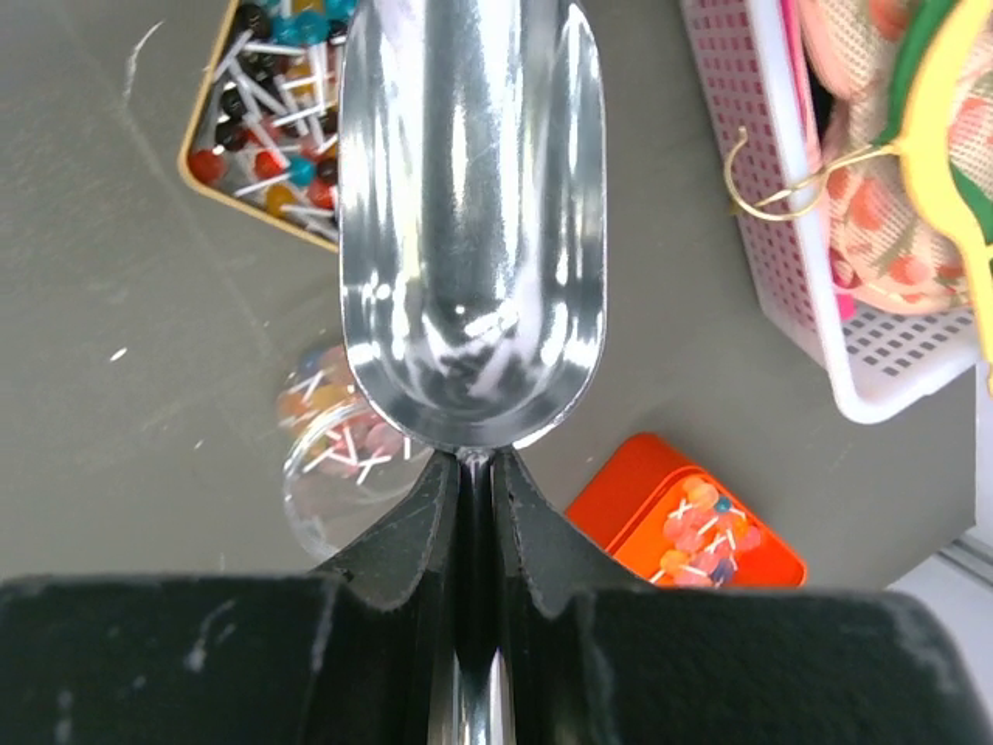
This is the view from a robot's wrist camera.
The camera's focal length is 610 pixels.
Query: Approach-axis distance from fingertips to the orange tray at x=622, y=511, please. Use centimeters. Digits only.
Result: 11.0
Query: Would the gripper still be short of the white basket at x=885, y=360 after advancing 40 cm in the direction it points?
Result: no
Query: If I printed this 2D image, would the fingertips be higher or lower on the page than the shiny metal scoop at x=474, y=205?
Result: lower
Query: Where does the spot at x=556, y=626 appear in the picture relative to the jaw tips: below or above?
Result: below
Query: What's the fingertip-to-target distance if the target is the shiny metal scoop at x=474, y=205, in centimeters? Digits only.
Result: 6.3
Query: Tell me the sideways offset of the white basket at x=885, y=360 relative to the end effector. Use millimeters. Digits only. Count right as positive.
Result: +251
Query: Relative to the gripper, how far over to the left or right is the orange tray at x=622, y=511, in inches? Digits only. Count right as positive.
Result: +3.4
